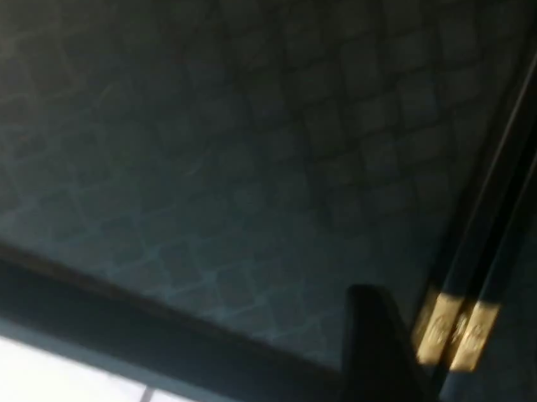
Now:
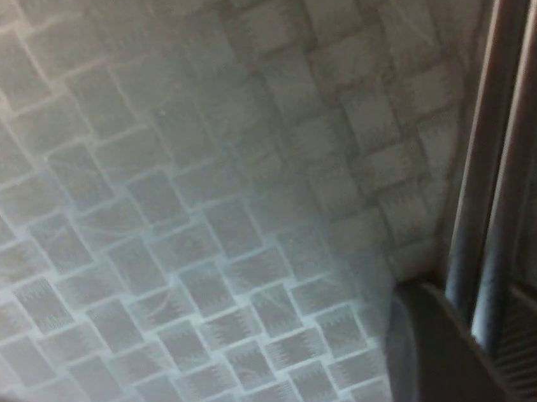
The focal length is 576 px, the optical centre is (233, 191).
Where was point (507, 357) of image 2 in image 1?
on the gripper
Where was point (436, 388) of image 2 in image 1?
on the gripper
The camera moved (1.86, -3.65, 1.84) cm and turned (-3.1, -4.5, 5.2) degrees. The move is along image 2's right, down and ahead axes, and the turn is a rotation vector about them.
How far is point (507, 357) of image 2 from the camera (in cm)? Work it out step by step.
Same point in image 1: it moves with the camera, so can't triangulate
Depth ~ 10.1 cm
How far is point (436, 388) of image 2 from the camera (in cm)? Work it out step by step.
Same point in image 1: it moves with the camera, so can't triangulate
Depth ~ 8.3 cm
